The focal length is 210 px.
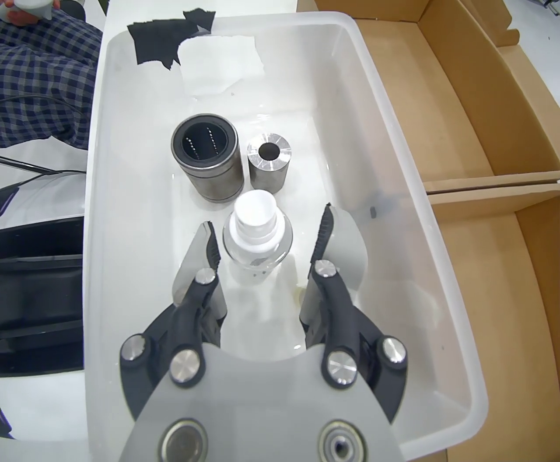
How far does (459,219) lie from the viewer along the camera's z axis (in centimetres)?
21.2

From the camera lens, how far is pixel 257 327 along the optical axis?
18.8 centimetres

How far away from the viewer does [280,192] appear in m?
0.223

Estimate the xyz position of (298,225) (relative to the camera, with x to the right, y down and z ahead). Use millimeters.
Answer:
(25, 4, 214)

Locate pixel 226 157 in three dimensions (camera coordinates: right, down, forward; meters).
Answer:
(-0.035, -0.048, 0.156)

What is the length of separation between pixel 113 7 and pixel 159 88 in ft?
0.937

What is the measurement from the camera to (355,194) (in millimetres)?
188

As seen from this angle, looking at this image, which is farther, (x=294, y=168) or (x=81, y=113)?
(x=81, y=113)

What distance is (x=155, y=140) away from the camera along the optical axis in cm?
22.2

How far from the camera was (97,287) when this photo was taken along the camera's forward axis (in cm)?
10.8

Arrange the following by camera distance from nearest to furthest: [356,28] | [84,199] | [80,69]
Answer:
[356,28], [80,69], [84,199]

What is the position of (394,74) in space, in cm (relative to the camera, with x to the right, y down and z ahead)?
(16.6, -20.1, 27.1)

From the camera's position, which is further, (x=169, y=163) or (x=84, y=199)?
(x=84, y=199)

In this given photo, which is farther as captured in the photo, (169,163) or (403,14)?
(403,14)

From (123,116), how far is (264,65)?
5.07 inches

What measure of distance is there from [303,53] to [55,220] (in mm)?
563

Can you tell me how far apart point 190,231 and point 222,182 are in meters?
0.065

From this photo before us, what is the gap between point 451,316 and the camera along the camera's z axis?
10.5 cm

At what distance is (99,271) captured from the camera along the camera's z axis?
112mm

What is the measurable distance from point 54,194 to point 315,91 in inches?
22.82

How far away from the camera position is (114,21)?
0.942 feet

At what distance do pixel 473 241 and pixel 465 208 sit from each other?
0.240ft

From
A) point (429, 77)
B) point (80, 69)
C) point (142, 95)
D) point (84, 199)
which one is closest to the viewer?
point (142, 95)
